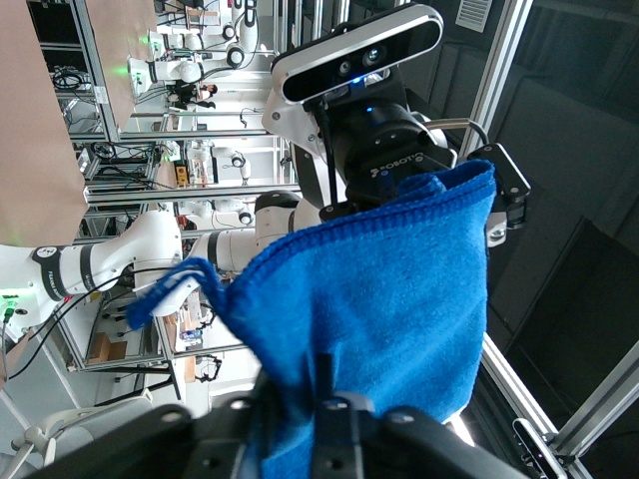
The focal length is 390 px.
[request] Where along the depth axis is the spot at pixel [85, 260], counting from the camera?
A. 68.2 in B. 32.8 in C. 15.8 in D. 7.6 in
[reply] B
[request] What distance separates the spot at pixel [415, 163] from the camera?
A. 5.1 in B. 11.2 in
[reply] B
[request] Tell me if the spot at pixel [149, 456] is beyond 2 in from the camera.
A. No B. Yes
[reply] B
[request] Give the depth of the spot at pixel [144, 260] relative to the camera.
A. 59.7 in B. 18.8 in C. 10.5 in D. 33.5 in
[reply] D
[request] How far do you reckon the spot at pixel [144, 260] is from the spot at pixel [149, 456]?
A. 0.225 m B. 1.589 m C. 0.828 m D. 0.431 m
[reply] C
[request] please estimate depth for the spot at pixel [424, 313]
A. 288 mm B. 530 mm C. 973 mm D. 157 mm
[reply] D
